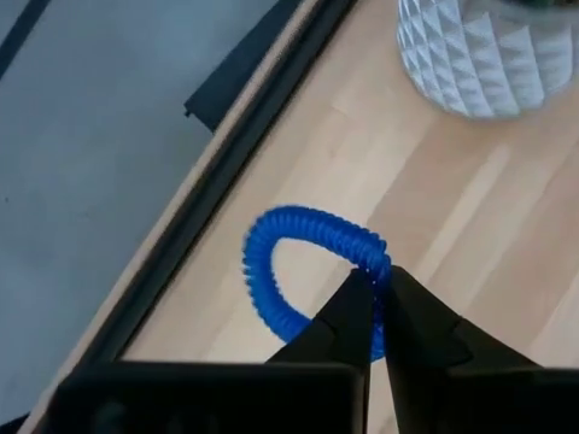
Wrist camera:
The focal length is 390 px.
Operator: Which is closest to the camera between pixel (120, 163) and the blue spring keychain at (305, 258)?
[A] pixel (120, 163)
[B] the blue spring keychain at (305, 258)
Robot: B
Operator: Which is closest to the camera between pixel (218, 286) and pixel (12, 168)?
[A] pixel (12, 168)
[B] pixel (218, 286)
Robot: B
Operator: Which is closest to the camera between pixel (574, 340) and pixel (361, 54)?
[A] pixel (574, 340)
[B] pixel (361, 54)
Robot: A
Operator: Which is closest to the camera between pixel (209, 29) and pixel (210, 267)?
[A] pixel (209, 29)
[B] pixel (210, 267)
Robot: B
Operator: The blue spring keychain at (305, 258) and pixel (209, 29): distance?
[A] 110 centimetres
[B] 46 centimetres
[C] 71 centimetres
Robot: C
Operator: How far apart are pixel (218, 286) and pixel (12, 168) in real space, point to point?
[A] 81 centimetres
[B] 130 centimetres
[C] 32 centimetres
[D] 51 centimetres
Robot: A
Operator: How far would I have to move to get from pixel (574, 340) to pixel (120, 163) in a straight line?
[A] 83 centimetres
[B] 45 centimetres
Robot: A
